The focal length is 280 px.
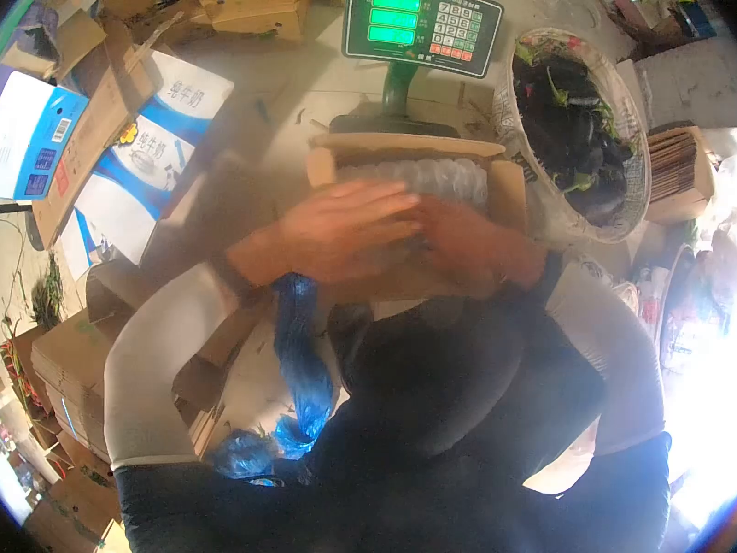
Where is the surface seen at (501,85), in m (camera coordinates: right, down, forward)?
(0.315, -0.440, 0.497)

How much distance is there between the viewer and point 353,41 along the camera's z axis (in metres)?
0.318

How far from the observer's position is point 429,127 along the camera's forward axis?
1.864 feet

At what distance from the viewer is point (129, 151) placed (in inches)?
13.54

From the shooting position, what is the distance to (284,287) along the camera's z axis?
0.636 m

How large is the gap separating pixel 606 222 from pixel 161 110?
3.526 feet

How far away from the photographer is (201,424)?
1.805 feet

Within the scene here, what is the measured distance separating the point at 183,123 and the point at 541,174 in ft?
2.199

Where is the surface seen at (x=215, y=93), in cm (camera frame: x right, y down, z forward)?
(-26.0, -30.7, 35.3)

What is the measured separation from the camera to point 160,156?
0.358 m

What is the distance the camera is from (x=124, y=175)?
356mm

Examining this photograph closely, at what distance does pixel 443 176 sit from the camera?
0.360 meters

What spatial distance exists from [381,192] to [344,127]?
13.98 inches

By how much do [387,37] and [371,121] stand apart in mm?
259

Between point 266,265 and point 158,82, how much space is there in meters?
0.440

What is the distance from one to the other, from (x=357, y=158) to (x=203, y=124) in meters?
0.277

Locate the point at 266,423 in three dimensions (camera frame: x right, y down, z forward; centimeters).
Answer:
(-32.1, 47.7, 78.1)

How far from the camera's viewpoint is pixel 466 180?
36.5cm
